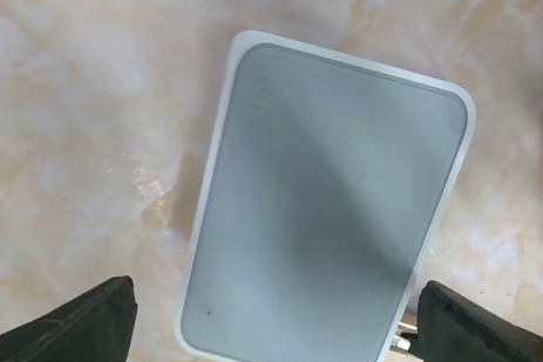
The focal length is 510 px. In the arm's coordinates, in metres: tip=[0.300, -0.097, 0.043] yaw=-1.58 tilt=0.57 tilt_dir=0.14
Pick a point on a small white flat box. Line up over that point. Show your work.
Small white flat box: at (328, 211)
Where the gripper would land: (273, 285)
Offset right in the image ≈ 0.017 m
Offset up in the image ≈ 0.024 m
Image right, in the arm's axes = (cos(yaw), sin(yaw)) = (cos(-1.58), sin(-1.58)) = (-0.009, -1.000)
Image up, in the arm's axes = (-sin(yaw), cos(yaw)) = (1.000, -0.009)
Move = offset right × image right + offset up × image up = 0.017 × (-0.009, -1.000) + 0.024 × (1.000, -0.009) = (0.024, -0.017) m
Target = tip + move = (0.300, -0.097) + (0.024, -0.017) = (0.324, -0.114) m
Length of the move = √(0.024² + (-0.017)²) = 0.029 m
Lined up before the move (within 0.02 m)? 0.029 ≥ 0.02, so no
